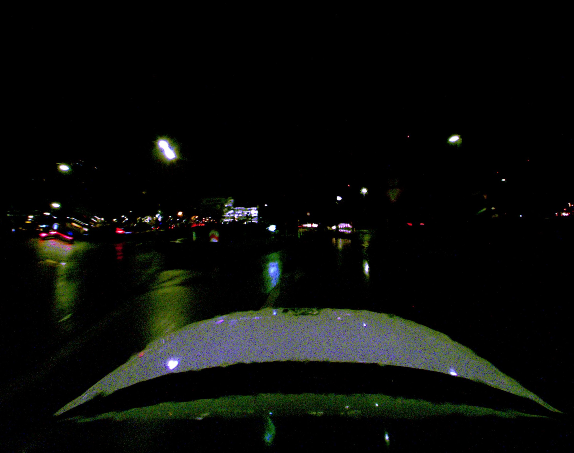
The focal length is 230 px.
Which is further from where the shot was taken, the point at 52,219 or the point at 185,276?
the point at 52,219

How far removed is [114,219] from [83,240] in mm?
4859

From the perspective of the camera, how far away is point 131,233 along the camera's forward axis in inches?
1003

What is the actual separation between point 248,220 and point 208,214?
68.5ft

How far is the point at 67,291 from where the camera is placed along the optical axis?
5.66 m

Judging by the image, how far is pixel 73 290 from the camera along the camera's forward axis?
571 centimetres

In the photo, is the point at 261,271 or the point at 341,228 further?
the point at 341,228

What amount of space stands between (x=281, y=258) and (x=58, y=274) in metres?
7.31

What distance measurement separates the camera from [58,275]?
757 cm

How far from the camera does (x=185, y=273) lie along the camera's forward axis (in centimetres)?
739

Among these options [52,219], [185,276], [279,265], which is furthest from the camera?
[52,219]

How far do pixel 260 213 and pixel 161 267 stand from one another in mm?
25971

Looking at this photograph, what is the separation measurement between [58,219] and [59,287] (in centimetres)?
3938

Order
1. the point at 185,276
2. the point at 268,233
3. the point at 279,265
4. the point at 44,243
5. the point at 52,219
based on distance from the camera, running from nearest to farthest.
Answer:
the point at 185,276
the point at 279,265
the point at 268,233
the point at 44,243
the point at 52,219

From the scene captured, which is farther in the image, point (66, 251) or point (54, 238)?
point (66, 251)

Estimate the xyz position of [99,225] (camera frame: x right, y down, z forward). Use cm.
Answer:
(-2939, -12, 3762)

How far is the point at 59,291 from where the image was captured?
5.75 m

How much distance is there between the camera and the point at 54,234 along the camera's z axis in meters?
31.8

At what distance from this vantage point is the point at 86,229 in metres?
36.7

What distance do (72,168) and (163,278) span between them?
134 ft

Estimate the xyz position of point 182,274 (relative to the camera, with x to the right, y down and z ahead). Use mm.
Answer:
(-3175, 1437, 7218)

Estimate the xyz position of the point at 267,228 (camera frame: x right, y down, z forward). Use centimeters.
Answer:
(-288, 33, 3358)

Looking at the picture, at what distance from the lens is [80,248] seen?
36.2 metres
